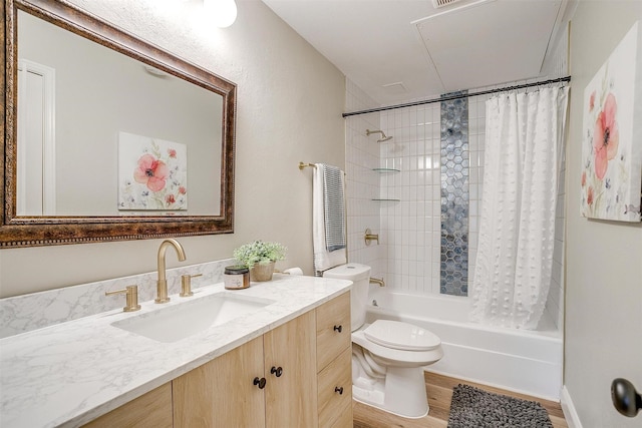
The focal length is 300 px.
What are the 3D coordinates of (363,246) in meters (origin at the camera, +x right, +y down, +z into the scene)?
(0.40, 0.30, 2.87)

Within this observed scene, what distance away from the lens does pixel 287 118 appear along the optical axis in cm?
190

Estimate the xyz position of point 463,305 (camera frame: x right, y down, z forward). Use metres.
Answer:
(1.28, 0.82, 2.71)

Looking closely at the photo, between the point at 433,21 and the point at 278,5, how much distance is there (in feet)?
3.05

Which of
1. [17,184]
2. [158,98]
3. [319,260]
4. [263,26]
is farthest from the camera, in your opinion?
[319,260]

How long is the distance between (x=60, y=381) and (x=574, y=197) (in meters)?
2.16

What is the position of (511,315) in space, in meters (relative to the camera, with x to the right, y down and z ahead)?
(1.31, 0.70, 2.09)

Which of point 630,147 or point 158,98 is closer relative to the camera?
point 630,147

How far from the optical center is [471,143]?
2.91 meters

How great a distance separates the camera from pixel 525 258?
2.00 meters

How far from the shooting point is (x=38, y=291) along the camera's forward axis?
0.87 m

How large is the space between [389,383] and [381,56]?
2235mm

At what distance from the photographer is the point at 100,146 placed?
3.34 feet

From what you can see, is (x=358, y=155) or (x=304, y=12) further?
(x=358, y=155)

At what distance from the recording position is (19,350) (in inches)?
29.0

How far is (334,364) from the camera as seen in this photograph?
1.28 m

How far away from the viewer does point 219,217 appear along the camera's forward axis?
144cm

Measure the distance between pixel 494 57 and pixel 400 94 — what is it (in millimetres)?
903

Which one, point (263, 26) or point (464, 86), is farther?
point (464, 86)

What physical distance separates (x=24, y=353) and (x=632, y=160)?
1665 millimetres

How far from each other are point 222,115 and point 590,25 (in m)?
1.72

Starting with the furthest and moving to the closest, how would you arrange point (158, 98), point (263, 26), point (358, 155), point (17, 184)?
point (358, 155)
point (263, 26)
point (158, 98)
point (17, 184)

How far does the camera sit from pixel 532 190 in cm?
198
